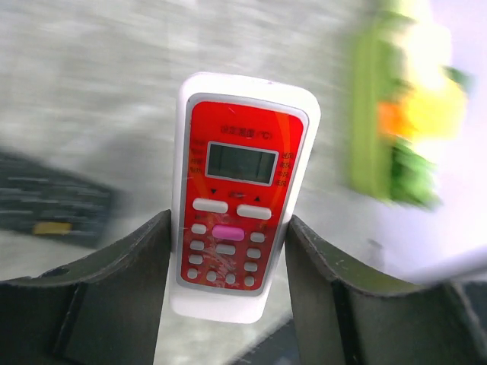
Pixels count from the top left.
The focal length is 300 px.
To pick up the remote, how wide is it across? Answer: Around 5.1cm across.
Where along the depth axis is the remote, counting from the camera? Answer: 11.7cm.
